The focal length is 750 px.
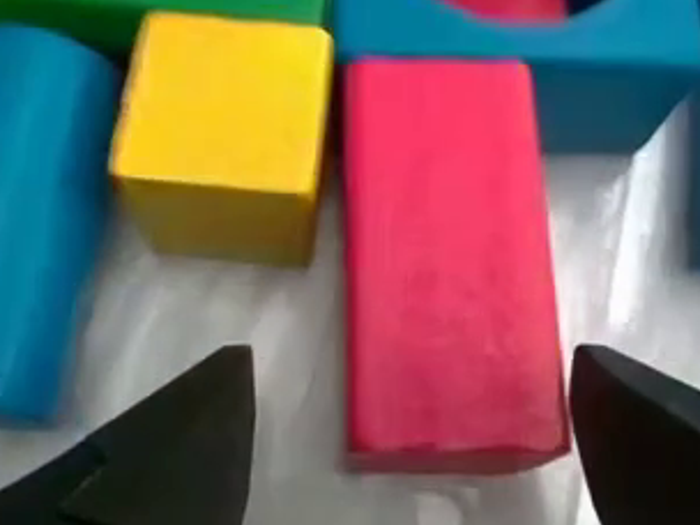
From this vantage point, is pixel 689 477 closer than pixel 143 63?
Yes

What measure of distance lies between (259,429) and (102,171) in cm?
5.0

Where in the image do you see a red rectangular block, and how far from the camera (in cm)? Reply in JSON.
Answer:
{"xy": [450, 259], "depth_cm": 10.6}

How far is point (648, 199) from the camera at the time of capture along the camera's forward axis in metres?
0.14

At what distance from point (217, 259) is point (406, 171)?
42 mm

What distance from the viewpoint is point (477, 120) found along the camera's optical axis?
0.373ft

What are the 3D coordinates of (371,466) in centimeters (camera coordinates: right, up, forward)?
(0.3, -3.0, 11.2)

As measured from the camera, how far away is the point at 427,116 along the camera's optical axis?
0.372 feet

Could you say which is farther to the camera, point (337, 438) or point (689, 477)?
point (337, 438)

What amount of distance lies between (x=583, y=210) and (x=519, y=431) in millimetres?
58

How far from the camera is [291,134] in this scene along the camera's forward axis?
11.1 cm

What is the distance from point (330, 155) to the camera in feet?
0.44

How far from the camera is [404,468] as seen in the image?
11.6 centimetres

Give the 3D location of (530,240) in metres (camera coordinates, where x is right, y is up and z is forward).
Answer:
(0.026, 0.003, 0.108)

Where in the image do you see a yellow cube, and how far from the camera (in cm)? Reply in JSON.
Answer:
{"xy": [224, 134], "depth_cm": 11.0}

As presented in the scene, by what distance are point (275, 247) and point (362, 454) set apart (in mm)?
42

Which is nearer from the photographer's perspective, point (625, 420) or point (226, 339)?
point (625, 420)

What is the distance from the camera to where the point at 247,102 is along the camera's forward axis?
112mm

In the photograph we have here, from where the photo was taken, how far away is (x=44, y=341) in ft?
0.35
